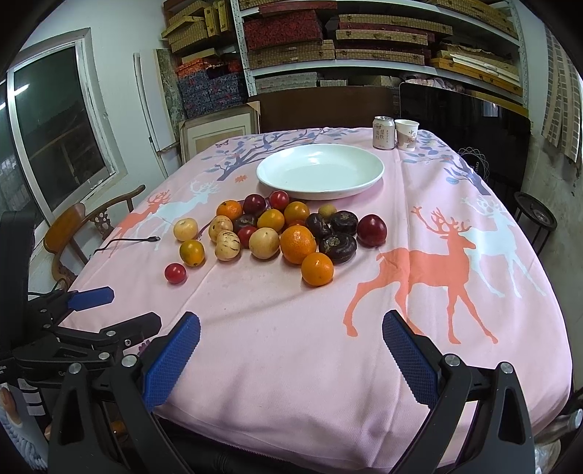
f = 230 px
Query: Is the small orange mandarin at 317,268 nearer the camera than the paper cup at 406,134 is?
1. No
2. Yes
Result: 2. Yes
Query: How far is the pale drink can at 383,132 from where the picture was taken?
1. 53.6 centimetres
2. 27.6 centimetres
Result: 1. 53.6 centimetres
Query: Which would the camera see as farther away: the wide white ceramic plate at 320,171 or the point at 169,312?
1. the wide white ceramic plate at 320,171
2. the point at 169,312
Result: 1. the wide white ceramic plate at 320,171
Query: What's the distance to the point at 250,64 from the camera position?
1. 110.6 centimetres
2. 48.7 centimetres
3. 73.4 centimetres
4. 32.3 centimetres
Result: 1. 110.6 centimetres
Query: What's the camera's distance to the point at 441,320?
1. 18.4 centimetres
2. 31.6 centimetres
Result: 1. 18.4 centimetres
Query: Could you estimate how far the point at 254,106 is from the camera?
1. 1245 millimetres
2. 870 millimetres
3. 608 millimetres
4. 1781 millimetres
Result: 1. 1245 millimetres
